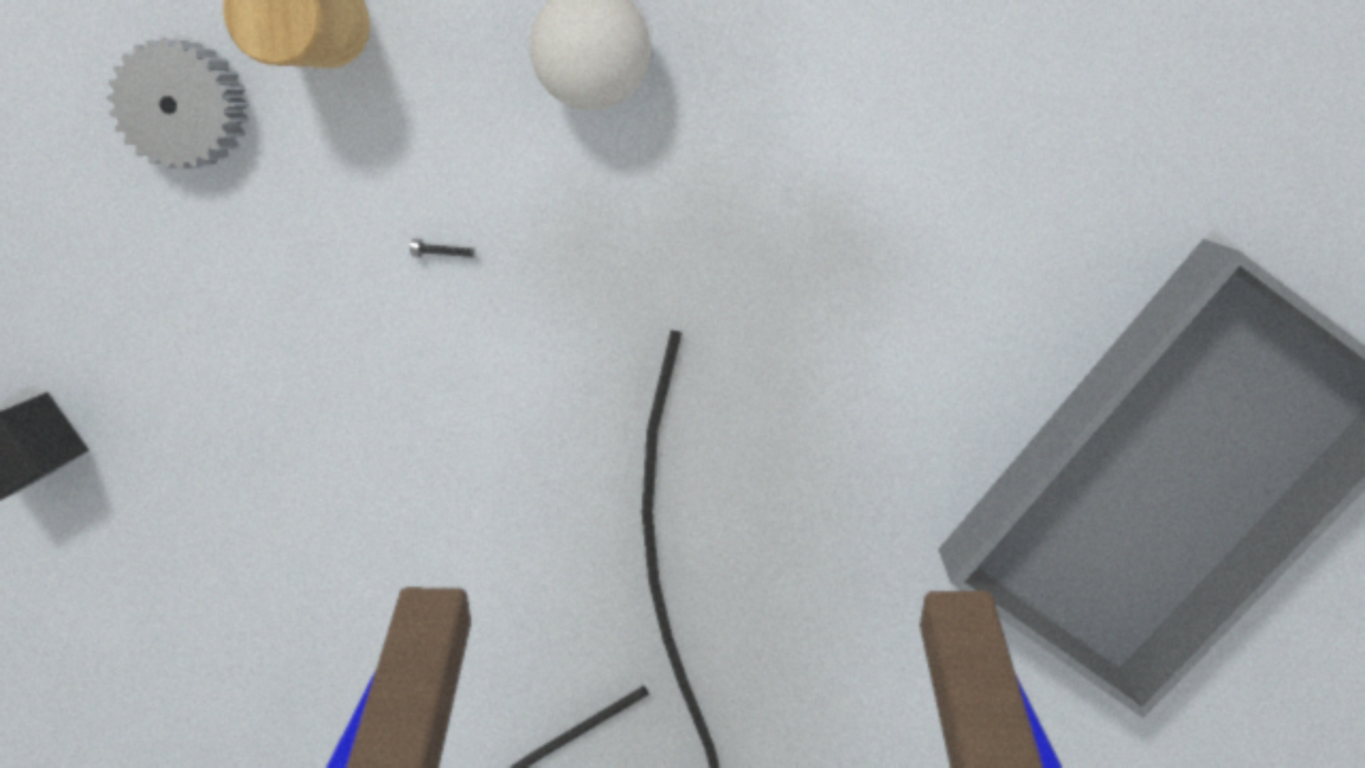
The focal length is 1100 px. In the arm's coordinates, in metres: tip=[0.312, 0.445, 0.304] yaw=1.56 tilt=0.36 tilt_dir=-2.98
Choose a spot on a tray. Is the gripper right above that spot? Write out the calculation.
Tray: pixel (1174, 478)
Where the gripper would land: (744, 273)
Offset right in the image ≈ 0.171 m
Offset up in the image ≈ -0.078 m
Image right, in the arm's axes = (cos(yaw), sin(yaw)) = (cos(1.56), sin(1.56)) = (0.011, 1.000)
Image up, in the arm's axes = (-sin(yaw), cos(yaw)) = (-1.000, 0.011)
Move = offset right × image right + offset up × image up = 0.171 × (0.011, 1.000) + (-0.078) × (-1.000, 0.011) = (0.080, 0.170) m
New position = tip + move = (0.312, 0.445) + (0.080, 0.170) = (0.392, 0.615) m
Distance to move = √(0.080² + 0.170²) = 0.188 m
Lined up (within 0.02 m)? 0.188 ≥ 0.02, so no
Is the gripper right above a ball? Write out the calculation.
Ball: pixel (589, 52)
Where the gripper would land: (744, 273)
Offset right in the image ≈ -0.052 m
Offset up in the image ≈ 0.081 m
Image right, in the arm's axes = (cos(yaw), sin(yaw)) = (cos(1.56), sin(1.56)) = (0.011, 1.000)
Image up, in the arm's axes = (-sin(yaw), cos(yaw)) = (-1.000, 0.011)
Move = offset right × image right + offset up × image up = -0.052 × (0.011, 1.000) + 0.081 × (-1.000, 0.011) = (-0.082, -0.051) m
New position = tip + move = (0.312, 0.445) + (-0.082, -0.051) = (0.230, 0.394) m
Distance to move = √((-0.082)² + (-0.051)²) = 0.097 m
Lined up (within 0.02 m)? 0.097 ≥ 0.02, so no
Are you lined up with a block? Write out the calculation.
Block: pixel (35, 442)
Where the gripper would land: (744, 273)
Offset right in the image ≈ -0.283 m
Offset up in the image ≈ -0.069 m
Image right, in the arm's axes = (cos(yaw), sin(yaw)) = (cos(1.56), sin(1.56)) = (0.011, 1.000)
Image up, in the arm's axes = (-sin(yaw), cos(yaw)) = (-1.000, 0.011)
Move = offset right × image right + offset up × image up = -0.283 × (0.011, 1.000) + (-0.069) × (-1.000, 0.011) = (0.066, -0.284) m
New position = tip + move = (0.312, 0.445) + (0.066, -0.284) = (0.378, 0.161) m
Distance to move = √(0.066² + (-0.284)²) = 0.292 m
Lined up (within 0.02 m)? 0.292 ≥ 0.02, so no
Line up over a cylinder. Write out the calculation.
Cylinder: pixel (299, 30)
Where the gripper would land: (744, 273)
Offset right in the image ≈ -0.150 m
Offset up in the image ≈ 0.087 m
Image right, in the arm's axes = (cos(yaw), sin(yaw)) = (cos(1.56), sin(1.56)) = (0.011, 1.000)
Image up, in the arm's axes = (-sin(yaw), cos(yaw)) = (-1.000, 0.011)
Move = offset right × image right + offset up × image up = -0.150 × (0.011, 1.000) + 0.087 × (-1.000, 0.011) = (-0.089, -0.149) m
New position = tip + move = (0.312, 0.445) + (-0.089, -0.149) = (0.223, 0.296) m
Distance to move = √((-0.089)² + (-0.149)²) = 0.174 m
Lined up before moving (within 0.02 m)? 0.174 ≥ 0.02, so no
